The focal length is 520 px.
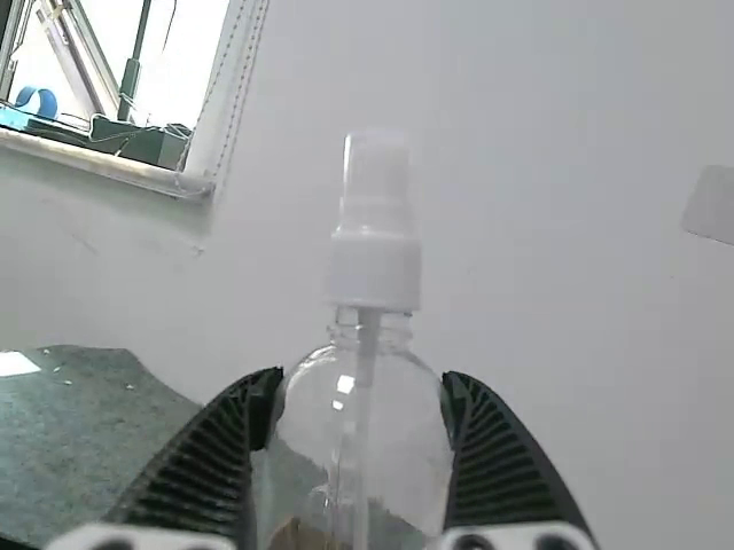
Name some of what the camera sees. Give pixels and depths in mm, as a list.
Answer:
- thin dip tube (367, 378): 117 mm

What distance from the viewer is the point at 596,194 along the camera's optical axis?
472 millimetres

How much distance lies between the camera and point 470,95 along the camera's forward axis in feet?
1.745

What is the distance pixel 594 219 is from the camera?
1.546 ft

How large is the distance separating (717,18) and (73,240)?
2.827ft

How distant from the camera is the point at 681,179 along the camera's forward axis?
17.60 inches

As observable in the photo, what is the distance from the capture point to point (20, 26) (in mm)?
908

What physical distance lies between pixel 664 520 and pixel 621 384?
113 millimetres

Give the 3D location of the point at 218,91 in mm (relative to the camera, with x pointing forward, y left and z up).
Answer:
(685, 210, 244)

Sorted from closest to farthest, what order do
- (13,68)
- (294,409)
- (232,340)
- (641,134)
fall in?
1. (294,409)
2. (641,134)
3. (232,340)
4. (13,68)

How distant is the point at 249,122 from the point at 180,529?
0.640 meters

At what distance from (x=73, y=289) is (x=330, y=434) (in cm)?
82.4

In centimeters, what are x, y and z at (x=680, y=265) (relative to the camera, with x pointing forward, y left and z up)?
(44.5, -25.9, 0.9)

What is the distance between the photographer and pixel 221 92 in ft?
2.236

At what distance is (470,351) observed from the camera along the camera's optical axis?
1.695 ft

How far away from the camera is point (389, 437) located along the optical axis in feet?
0.385

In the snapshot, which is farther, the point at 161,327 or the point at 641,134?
the point at 161,327

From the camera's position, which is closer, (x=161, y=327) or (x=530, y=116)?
(x=530, y=116)
